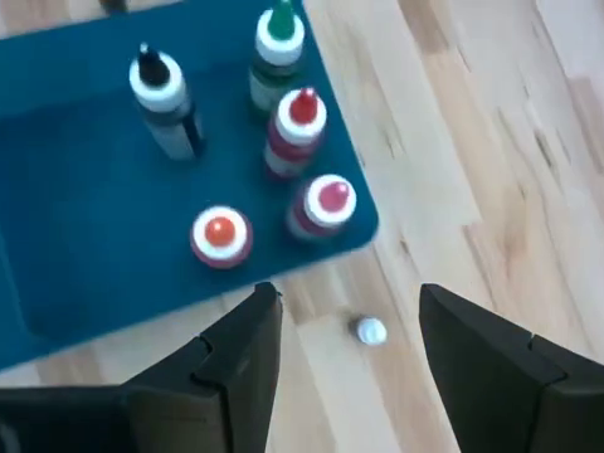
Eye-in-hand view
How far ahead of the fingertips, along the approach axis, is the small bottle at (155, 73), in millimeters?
127 millimeters
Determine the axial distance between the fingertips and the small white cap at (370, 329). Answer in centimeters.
14.1 centimeters
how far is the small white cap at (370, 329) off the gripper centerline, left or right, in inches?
Right 1.1 inches
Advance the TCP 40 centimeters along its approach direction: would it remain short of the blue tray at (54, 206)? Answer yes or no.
No
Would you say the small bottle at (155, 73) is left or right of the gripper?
Left
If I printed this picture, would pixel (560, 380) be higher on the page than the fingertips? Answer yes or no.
No
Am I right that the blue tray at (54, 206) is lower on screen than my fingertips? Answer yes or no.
No
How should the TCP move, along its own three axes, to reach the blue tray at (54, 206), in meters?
Left 0.194 meters, down 0.030 meters and forward 0.180 meters
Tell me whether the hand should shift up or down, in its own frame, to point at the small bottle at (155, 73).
Up
